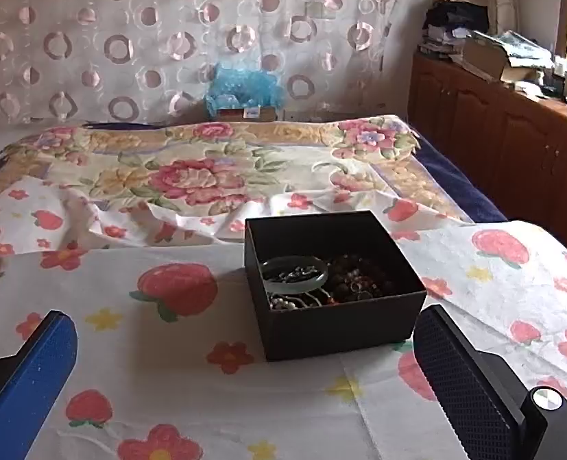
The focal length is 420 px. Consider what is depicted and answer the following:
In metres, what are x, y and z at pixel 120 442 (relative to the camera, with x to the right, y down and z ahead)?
(-0.107, 0.148, 0.246)

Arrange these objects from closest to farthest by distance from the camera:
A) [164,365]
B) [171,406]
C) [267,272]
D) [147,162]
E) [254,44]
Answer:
[171,406] → [164,365] → [267,272] → [147,162] → [254,44]

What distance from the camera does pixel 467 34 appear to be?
6.180 feet

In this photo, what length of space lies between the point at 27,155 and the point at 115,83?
37.46 inches

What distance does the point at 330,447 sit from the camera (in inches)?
10.27

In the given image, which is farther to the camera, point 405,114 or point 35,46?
point 405,114

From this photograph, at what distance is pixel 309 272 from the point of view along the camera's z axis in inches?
15.17

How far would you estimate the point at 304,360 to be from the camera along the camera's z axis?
0.327 meters

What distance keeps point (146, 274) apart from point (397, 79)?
2.206 m

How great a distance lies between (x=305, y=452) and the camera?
257mm

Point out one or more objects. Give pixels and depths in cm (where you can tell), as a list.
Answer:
- black open box (336, 331): 31.6 cm
- strawberry-print cloth (220, 454): 25.0 cm
- floral quilt (206, 174): 121.6 cm
- pale green bangle (293, 274)

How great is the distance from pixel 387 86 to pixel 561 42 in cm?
103.6

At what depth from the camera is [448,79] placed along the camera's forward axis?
1.945 metres

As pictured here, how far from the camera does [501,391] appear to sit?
0.076 meters

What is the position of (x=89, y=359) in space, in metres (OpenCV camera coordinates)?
(-0.153, 0.107, 0.303)

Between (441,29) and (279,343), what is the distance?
2212mm

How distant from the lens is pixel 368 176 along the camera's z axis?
125.4 cm

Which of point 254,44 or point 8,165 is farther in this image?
point 254,44
